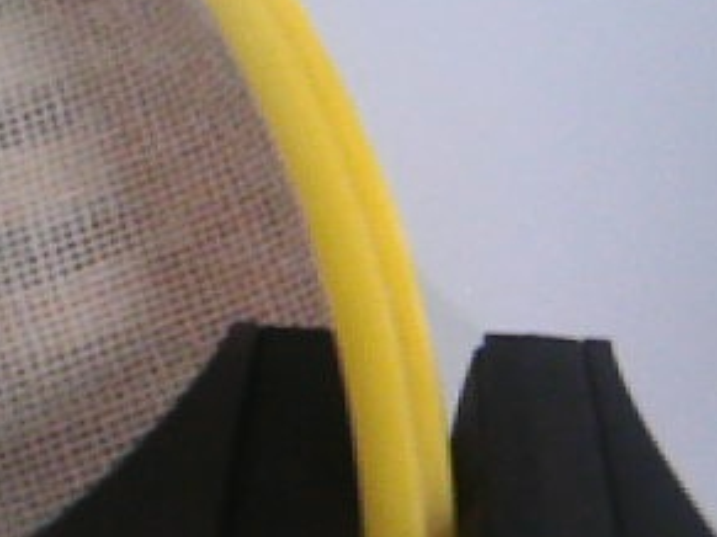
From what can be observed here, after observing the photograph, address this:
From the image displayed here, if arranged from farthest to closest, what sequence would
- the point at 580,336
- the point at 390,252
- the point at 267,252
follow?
the point at 580,336 → the point at 267,252 → the point at 390,252

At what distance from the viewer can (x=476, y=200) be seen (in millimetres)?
266

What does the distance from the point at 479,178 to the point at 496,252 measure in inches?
0.68

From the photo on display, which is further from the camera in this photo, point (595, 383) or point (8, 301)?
point (8, 301)

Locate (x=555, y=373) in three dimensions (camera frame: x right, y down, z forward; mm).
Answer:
(18, 9, 108)

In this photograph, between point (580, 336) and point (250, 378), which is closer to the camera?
point (250, 378)

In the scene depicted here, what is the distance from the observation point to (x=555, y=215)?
267 mm

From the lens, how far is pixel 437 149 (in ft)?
0.879

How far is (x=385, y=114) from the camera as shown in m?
0.269

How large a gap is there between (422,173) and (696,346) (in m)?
0.070

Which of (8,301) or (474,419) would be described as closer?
(474,419)

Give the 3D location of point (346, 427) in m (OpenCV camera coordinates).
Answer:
(-0.001, 0.013, 0.100)

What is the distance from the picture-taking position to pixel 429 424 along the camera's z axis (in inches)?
3.77

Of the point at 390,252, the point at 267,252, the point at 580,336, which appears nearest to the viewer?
the point at 390,252

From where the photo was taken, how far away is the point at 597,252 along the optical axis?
0.266m

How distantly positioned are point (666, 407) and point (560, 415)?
16.5cm

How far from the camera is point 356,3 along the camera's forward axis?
275mm

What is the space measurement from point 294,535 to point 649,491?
0.088ft

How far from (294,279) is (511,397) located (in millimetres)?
46

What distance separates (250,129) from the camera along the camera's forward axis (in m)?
0.145

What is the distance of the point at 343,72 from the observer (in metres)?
0.271

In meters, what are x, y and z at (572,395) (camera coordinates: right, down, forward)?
(0.018, 0.011, 0.105)
